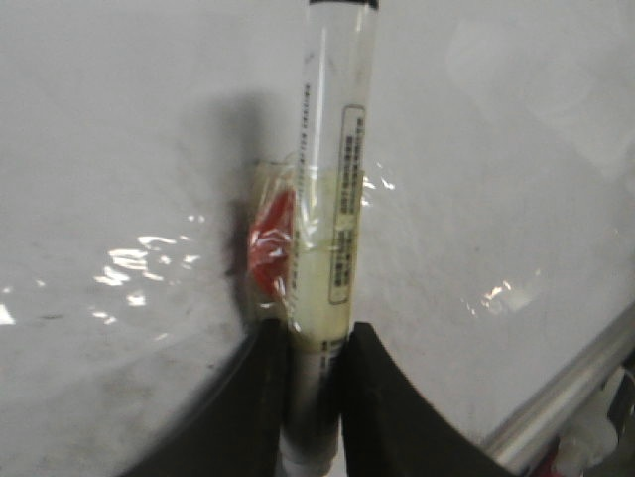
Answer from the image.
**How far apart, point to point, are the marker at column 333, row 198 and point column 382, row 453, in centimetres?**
4.8 centimetres

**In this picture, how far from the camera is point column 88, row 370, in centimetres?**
11.3 centimetres

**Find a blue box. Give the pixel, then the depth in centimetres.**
not in view

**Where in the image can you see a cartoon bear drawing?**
not in view

